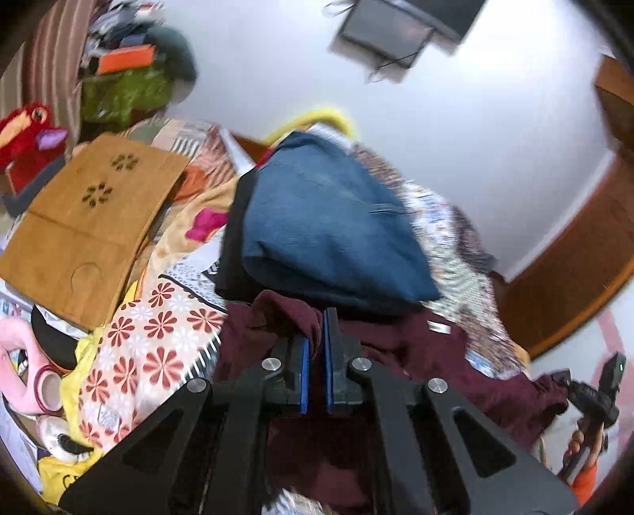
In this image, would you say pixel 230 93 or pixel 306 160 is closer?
pixel 306 160

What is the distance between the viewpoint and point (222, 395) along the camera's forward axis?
6.2 cm

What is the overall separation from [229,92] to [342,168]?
3.961 feet

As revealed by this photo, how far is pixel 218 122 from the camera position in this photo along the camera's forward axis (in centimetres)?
120.8

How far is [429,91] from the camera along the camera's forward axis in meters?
0.978

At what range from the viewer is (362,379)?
0.232ft

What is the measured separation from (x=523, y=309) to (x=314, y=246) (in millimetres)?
2191

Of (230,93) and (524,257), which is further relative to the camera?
(524,257)

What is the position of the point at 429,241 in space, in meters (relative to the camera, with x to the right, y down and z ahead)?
(0.287, -0.038, 0.582)

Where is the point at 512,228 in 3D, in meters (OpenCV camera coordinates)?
(1.568, -0.217, 1.500)

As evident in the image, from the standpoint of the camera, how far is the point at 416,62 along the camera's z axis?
875 millimetres

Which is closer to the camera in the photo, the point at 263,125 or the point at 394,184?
the point at 394,184

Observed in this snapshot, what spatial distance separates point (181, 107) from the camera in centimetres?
112.1

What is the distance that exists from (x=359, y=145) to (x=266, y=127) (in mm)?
835

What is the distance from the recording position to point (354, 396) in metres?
0.066

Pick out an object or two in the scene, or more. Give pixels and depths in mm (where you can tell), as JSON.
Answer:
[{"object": "large maroon garment", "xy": [416, 349], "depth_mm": 274}, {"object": "brown wooden lap tray", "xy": [87, 226]}, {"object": "red plush toy", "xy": [28, 135]}, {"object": "floral sheet", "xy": [159, 341], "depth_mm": 192}]

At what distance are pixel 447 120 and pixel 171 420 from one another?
151.1 centimetres

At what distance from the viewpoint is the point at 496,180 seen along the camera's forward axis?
126.1cm
